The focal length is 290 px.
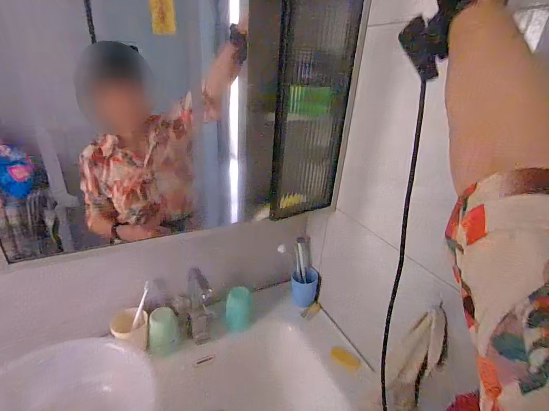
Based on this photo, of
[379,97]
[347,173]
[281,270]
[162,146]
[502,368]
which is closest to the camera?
[502,368]

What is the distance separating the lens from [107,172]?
0.863m

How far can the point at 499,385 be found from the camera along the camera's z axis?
0.163 metres

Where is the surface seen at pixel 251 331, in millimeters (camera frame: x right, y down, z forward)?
(-59, 326, 751)

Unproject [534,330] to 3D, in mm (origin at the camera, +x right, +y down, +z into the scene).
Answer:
(137, 66, 153)

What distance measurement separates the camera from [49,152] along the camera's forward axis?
0.830m

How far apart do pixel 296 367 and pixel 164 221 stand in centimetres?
58.2

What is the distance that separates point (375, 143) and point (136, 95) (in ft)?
2.578

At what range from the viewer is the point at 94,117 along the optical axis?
911 millimetres

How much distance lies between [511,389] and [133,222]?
0.944 m

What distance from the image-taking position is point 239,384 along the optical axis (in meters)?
0.706

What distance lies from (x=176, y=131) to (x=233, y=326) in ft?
1.944

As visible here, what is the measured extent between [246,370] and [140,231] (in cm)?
51.8

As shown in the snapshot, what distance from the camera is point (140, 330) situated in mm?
663

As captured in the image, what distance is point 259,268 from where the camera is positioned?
782 millimetres

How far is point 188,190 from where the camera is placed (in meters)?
0.948

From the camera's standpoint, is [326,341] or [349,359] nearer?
[349,359]

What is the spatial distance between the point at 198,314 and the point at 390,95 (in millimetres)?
631

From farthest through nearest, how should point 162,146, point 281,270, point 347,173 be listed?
point 162,146 → point 281,270 → point 347,173

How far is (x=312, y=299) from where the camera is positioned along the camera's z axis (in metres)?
0.813

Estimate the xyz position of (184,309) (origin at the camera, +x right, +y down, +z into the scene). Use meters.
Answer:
(-0.216, 0.250, 0.697)

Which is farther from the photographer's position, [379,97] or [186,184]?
[186,184]
